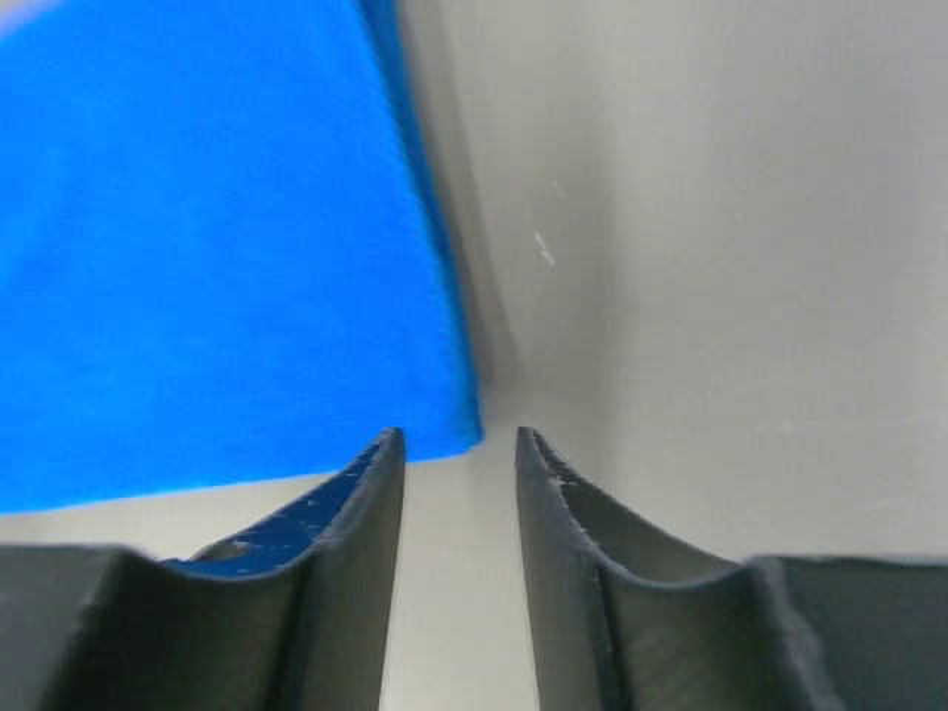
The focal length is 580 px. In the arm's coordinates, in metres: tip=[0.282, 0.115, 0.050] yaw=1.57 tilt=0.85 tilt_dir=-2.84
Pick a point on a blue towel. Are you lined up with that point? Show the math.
Blue towel: at (228, 289)
Going straight down, the gripper lands at: (500, 414)
Offset right in the image: about -0.097 m
Offset up in the image: about 0.040 m
Image right, in the arm's axes = (cos(yaw), sin(yaw)) = (cos(1.57), sin(1.57)) = (0.001, 1.000)
Image up, in the arm's axes = (-sin(yaw), cos(yaw)) = (-1.000, 0.001)
Move = offset right * image right + offset up * image up = -0.097 * (0.001, 1.000) + 0.040 * (-1.000, 0.001) = (-0.040, -0.097) m
Goal = tip + move = (0.282, 0.115) + (-0.040, -0.097) = (0.242, 0.018) m
Length of the move = sqrt((-0.040)^2 + (-0.097)^2) = 0.105 m
Lined up (within 0.02 m)? 0.105 >= 0.02, so no
